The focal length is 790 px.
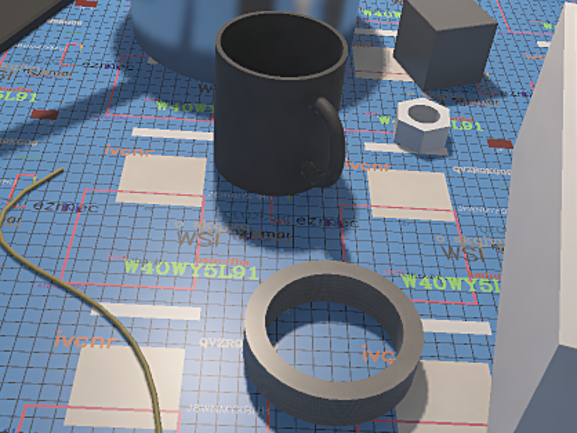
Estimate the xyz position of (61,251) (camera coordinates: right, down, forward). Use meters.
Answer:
(-0.140, 0.022, 0.483)

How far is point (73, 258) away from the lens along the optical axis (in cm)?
47.9

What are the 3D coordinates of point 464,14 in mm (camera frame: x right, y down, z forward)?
(141, -161, 636)

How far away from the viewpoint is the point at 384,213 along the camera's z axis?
1.753 ft

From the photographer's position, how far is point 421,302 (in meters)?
0.476

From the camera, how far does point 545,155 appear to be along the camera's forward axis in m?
0.445

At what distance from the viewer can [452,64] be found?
641 millimetres

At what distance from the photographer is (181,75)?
0.639m

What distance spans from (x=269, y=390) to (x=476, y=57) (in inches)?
14.32

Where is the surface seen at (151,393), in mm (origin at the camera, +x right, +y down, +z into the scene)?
(-72, 93, 409)

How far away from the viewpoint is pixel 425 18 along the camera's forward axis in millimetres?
626

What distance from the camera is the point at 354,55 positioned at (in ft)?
2.243

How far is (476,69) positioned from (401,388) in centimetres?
34.0

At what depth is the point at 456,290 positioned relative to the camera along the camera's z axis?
48.6cm
